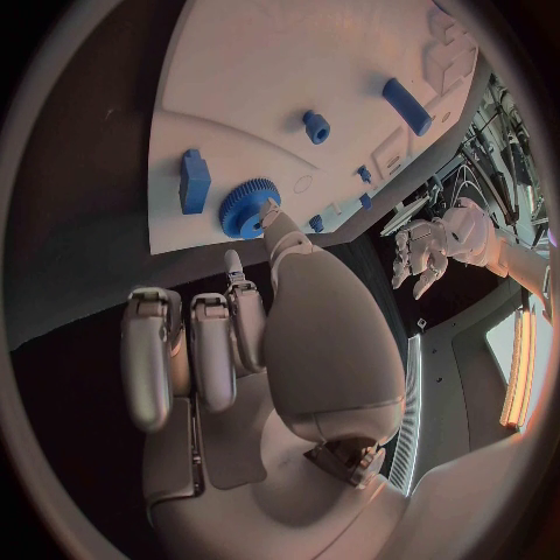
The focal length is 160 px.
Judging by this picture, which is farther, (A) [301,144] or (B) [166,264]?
(B) [166,264]

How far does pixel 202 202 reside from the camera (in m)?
0.078

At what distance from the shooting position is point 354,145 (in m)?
0.132

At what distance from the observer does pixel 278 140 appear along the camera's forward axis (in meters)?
0.083

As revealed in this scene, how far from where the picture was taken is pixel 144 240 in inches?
4.20

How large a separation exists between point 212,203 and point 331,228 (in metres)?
0.305

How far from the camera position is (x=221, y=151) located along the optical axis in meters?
0.082

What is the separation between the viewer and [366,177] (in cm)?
17.4

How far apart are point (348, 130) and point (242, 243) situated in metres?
0.161

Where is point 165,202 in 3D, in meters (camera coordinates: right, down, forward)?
(-0.077, -0.043, 0.088)

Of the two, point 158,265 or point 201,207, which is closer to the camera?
point 201,207

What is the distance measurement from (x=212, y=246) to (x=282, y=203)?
0.089 m

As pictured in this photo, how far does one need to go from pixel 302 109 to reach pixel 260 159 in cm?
4.4

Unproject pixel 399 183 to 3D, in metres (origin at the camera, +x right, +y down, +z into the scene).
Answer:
(0.327, -0.204, 0.309)

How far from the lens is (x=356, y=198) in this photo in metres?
0.265

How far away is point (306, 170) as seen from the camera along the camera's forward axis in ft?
0.457

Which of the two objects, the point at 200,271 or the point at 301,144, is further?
the point at 200,271

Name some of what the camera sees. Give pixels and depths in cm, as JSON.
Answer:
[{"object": "small blue block", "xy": [194, 181], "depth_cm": 6.5}]
